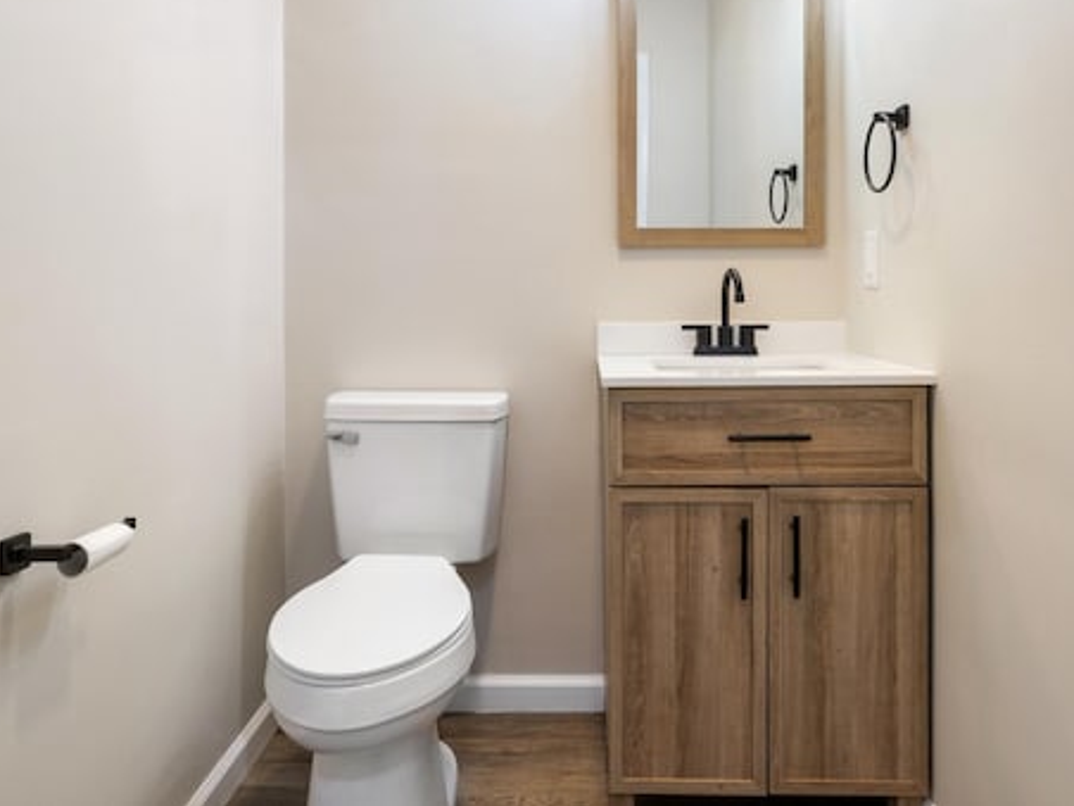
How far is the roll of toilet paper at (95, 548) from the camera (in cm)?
100.2
